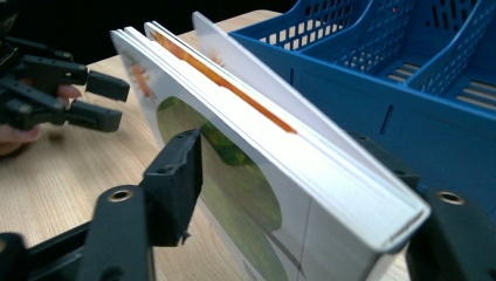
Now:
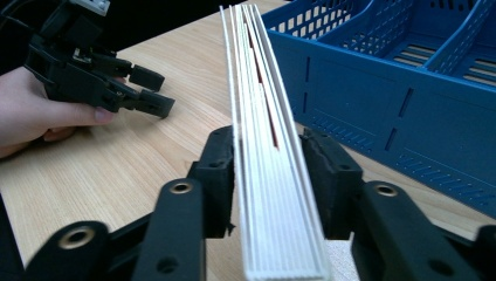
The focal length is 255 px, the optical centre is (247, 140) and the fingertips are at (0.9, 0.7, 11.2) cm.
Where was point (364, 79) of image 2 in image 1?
[345, 93]
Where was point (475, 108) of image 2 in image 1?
[456, 129]
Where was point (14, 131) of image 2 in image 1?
out of view
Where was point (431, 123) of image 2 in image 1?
[412, 143]
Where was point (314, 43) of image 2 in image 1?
[297, 55]
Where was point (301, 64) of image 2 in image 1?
[285, 76]
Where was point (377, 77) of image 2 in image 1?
[358, 92]
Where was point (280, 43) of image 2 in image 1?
[265, 54]
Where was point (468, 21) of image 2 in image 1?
[457, 40]
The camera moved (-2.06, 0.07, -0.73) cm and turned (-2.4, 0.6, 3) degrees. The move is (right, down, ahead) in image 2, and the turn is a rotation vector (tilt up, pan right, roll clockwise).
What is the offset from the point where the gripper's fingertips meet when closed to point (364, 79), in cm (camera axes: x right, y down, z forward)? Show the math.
Match in image 1: (345, 93)
Lens distortion: small
Without the rotation = (345, 93) rotated by (2.4, -0.6, -3) degrees = (340, 77)
Disparity in x = 340 - 364 = -24 px
Pixels from centre = 340 - 247 = 93 px
Depth = (focal length * move right - pixels from centre * move ahead) / disparity = (255 * (-2.06) - 93 * (-0.73)) / (-24) = (-525.3 - (-67.89)) / (-24) = -457.41 / (-24) = 19.1 cm
Right of the camera = (x - centre x) * depth / focal length = (364 - 247) * 19.1 / 255 = 8.8 cm
Down from the camera = (y - centre y) * depth / focal length = (79 - 140) * 19.1 / 255 = -4.6 cm
Offset = (right, down, depth) - fingertips = (8.8, -4.6, 19.1) - (0.9, 0.7, 11.2) = (7.9, -5.3, 7.9) cm
Is that point where the fingertips would close? no
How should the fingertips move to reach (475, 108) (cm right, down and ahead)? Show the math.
Match in image 1: (456, 129)
Lens distortion: small
Without the rotation = (456, 129) rotated by (2.4, -0.6, -3) degrees = (451, 108)
Disparity in x = 451 - 475 = -24 px
Pixels from centre = 451 - 247 = 204 px
Depth = (focal length * move right - pixels from centre * move ahead) / disparity = (255 * (-2.06) - 204 * (-0.73)) / (-24) = (-525.3 - (-148.92)) / (-24) = -376.38 / (-24) = 15.7 cm
Right of the camera ~ 14.2 cm
Down from the camera ~ -2.0 cm
Offset = (right, down, depth) - fingertips = (14.2, -2.0, 15.7) - (0.9, 0.7, 11.2) = (13.3, -2.7, 4.5) cm
Is that point where the fingertips would close? no
